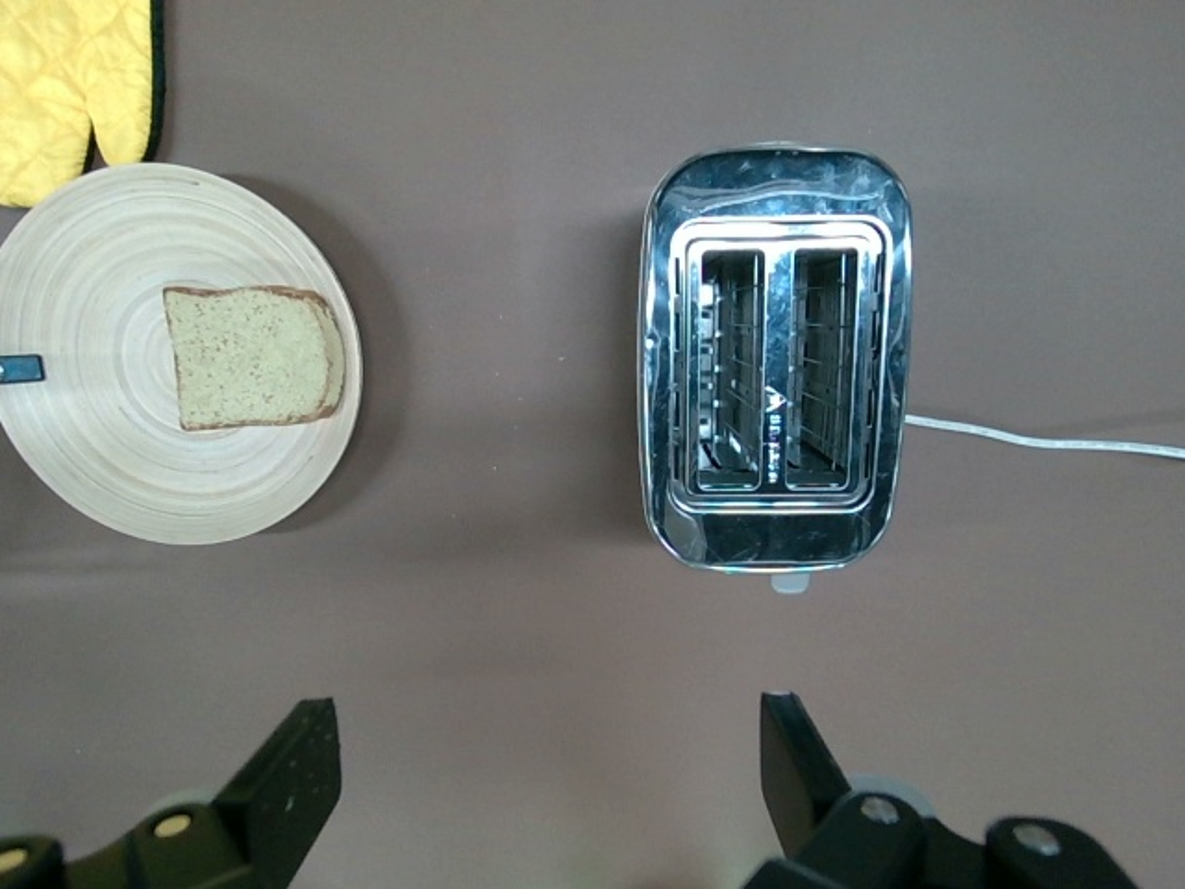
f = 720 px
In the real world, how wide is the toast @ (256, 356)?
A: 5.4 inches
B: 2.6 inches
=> A
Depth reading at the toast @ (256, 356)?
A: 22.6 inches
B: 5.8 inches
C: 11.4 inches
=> A
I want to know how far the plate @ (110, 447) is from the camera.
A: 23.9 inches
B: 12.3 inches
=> A
